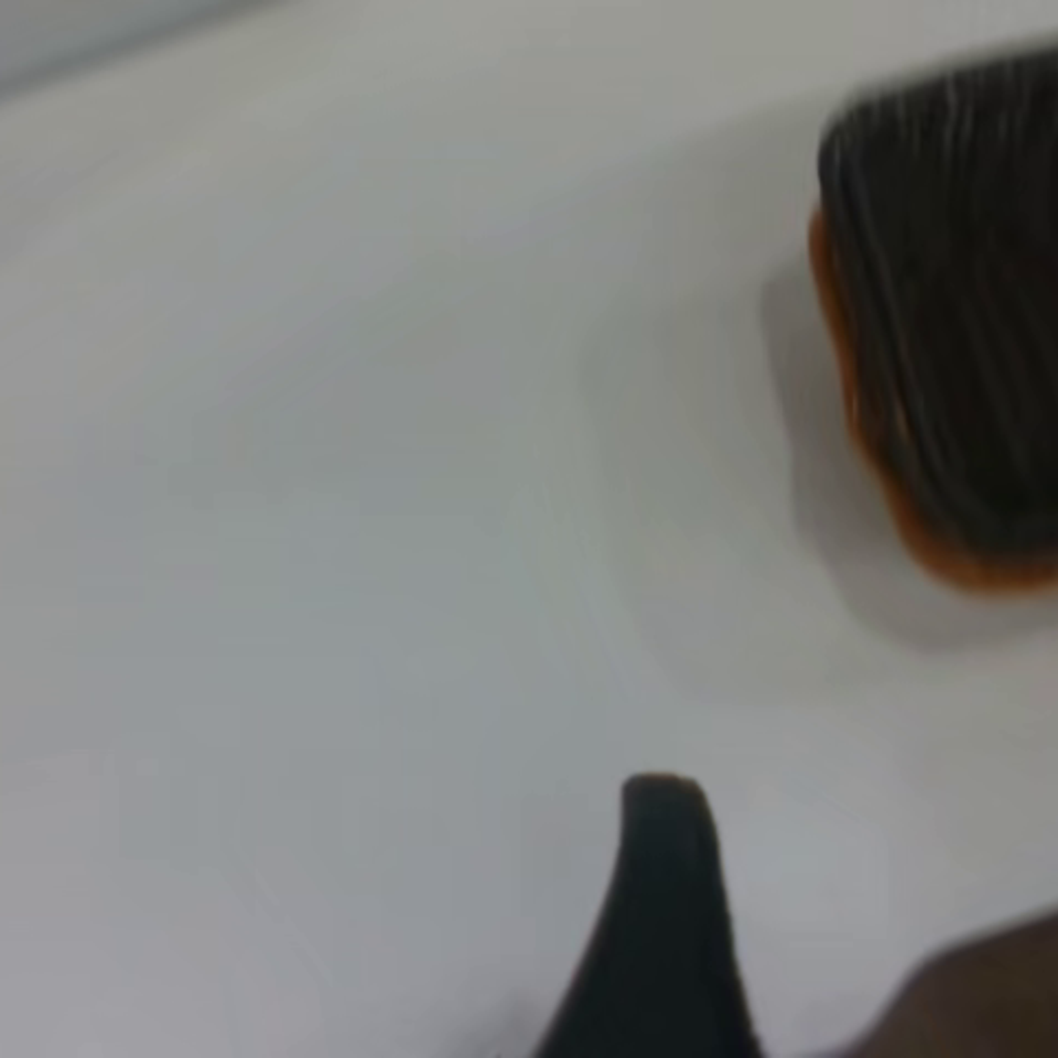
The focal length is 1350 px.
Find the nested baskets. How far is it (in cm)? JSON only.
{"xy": [1030, 307], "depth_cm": 60.0}
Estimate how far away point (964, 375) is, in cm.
59.3
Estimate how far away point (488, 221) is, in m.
0.69
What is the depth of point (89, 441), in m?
0.68
